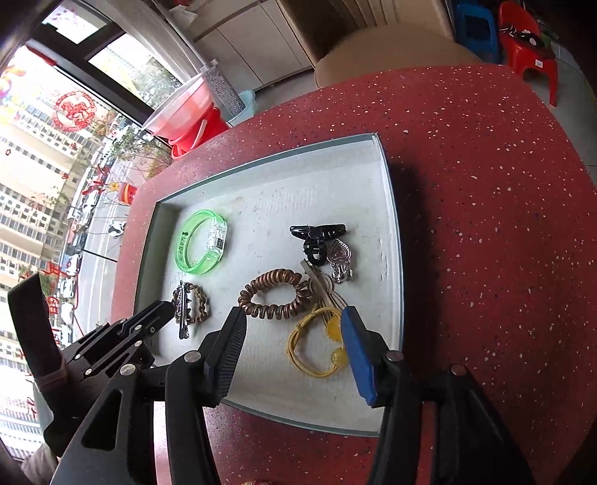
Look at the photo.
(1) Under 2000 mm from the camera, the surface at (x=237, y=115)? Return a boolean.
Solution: True
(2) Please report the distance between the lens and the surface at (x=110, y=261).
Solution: 2311 mm.
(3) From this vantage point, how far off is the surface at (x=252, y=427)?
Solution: 165 mm.
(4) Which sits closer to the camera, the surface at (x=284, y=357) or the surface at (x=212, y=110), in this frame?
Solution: The surface at (x=284, y=357).
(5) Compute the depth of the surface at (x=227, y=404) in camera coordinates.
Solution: 147 mm.
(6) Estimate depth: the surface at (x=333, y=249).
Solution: 172 mm.
